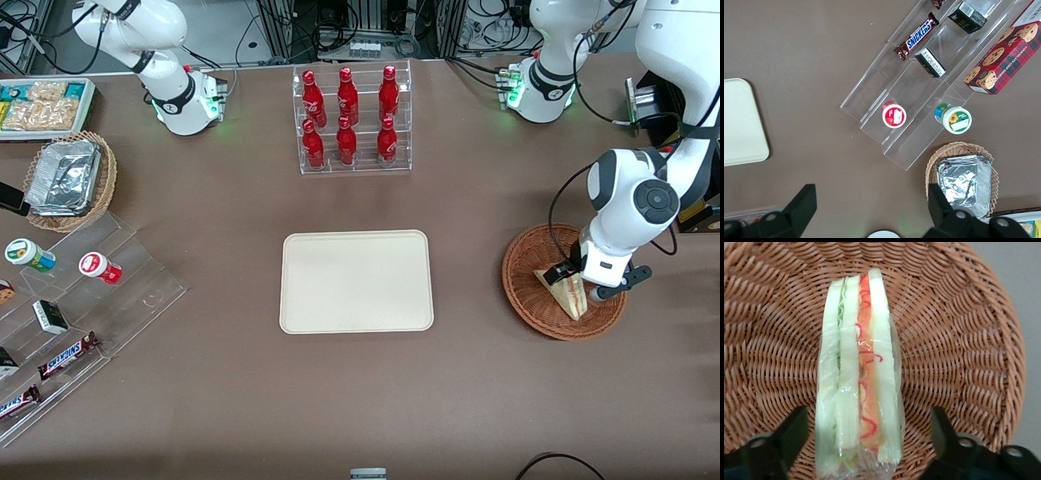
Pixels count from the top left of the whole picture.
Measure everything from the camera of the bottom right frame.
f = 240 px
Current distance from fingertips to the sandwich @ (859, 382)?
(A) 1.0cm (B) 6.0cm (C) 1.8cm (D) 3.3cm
(D) 3.3cm
